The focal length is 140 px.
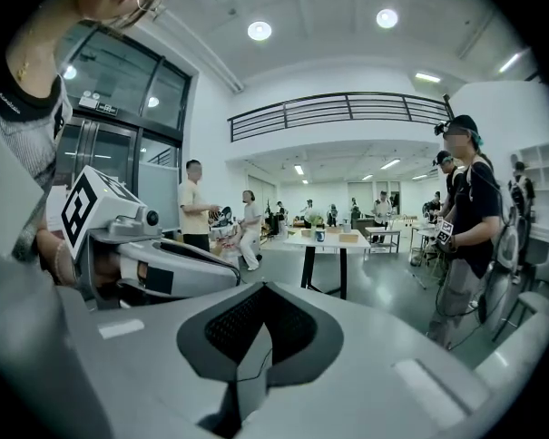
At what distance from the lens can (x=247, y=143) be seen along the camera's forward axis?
3.092 meters

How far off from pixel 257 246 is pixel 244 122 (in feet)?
10.496

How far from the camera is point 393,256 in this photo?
219.8 centimetres

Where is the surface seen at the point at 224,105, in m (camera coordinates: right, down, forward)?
(-1.351, -3.166, 3.010)

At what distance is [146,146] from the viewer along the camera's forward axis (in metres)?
1.874

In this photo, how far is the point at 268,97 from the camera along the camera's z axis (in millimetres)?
2898

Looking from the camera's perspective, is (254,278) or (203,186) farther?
(203,186)

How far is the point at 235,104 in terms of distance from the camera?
3217mm

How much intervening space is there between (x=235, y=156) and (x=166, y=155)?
5.335 feet

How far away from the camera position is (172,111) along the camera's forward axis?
6.906ft

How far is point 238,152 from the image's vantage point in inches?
125.87

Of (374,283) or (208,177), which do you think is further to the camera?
(208,177)

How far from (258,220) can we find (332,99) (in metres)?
3.238

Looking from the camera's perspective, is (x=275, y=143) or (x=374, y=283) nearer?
(x=374, y=283)

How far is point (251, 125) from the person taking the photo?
10.261 feet

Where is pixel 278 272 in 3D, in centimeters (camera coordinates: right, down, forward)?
(6.3, 86.7, 216.6)

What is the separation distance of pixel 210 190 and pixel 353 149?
3.685 metres

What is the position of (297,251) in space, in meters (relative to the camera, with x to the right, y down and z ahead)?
(0.542, 0.768, 3.218)

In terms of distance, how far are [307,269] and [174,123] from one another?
3.732 m

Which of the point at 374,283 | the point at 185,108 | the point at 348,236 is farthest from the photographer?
the point at 185,108

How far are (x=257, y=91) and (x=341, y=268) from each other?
4.559 m

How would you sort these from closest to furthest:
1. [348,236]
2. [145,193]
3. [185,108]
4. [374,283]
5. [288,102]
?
[348,236] → [374,283] → [145,193] → [185,108] → [288,102]

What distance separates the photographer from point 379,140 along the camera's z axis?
85.72 inches
